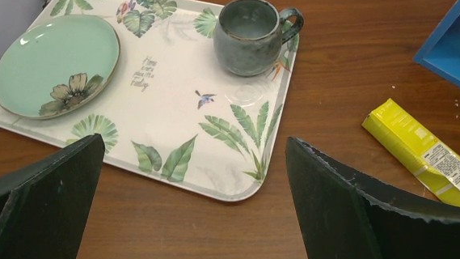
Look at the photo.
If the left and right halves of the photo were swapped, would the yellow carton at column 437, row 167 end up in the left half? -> Yes
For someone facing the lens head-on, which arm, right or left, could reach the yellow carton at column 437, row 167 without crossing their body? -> Left
